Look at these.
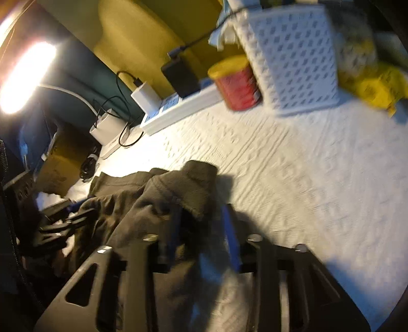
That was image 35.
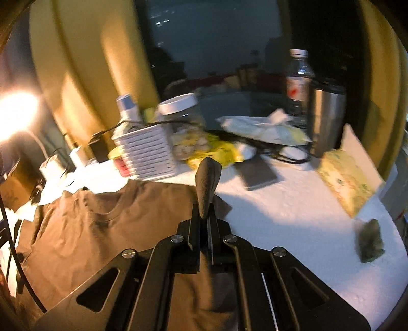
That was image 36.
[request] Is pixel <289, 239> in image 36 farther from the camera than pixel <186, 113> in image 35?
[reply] no
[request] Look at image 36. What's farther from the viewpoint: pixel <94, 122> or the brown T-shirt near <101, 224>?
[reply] pixel <94, 122>
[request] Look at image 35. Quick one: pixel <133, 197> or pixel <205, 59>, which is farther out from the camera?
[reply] pixel <205, 59>
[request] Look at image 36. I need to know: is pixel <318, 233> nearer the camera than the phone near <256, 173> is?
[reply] yes
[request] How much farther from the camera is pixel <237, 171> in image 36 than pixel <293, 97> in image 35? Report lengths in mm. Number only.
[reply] 162
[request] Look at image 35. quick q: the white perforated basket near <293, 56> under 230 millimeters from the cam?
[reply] yes
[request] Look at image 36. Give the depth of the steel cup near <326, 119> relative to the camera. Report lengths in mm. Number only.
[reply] 219
